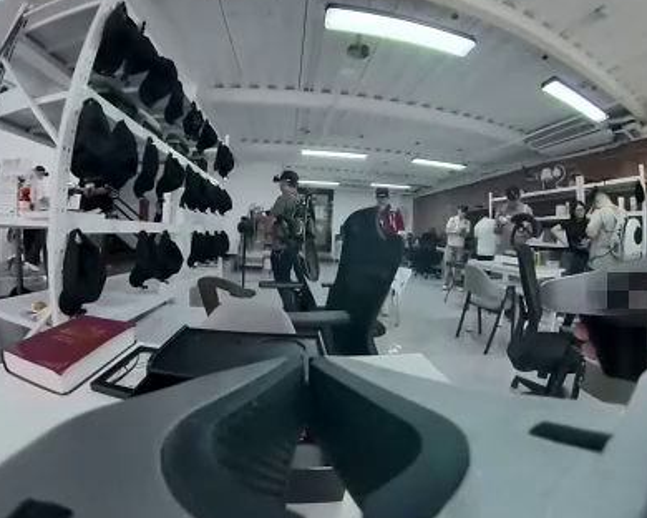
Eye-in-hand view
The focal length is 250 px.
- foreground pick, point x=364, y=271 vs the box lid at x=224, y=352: The box lid at x=224, y=352.
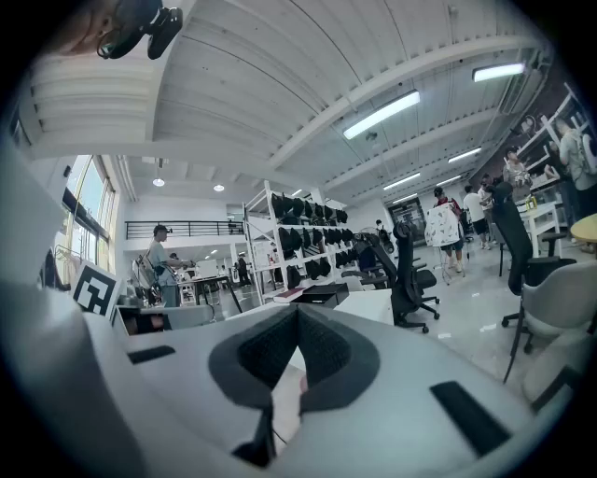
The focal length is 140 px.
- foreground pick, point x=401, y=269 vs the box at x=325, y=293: The box at x=325, y=293.
